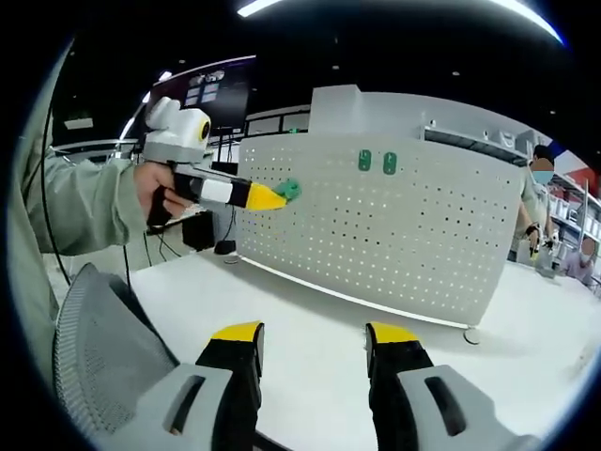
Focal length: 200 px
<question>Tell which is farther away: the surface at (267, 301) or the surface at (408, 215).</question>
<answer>The surface at (267, 301).</answer>
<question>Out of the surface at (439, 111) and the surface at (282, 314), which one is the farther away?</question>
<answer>The surface at (439, 111).</answer>
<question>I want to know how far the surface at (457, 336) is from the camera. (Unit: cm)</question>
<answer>29.4 cm.</answer>
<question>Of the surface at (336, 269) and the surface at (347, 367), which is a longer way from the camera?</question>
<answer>The surface at (336, 269).</answer>
